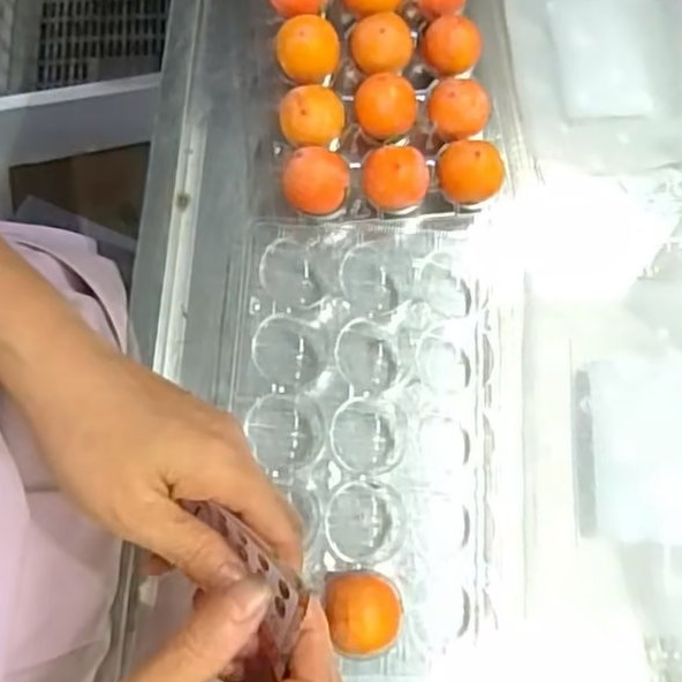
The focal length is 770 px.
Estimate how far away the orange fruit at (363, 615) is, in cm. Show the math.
Opposite edges: (363, 571), (363, 659)
True span: about 4.6 cm
Span in pixels = 659 - 571 = 88 px
Depth = focal length * true span / span in pixels = 770 * 4.6 / 88 = 40.2 cm
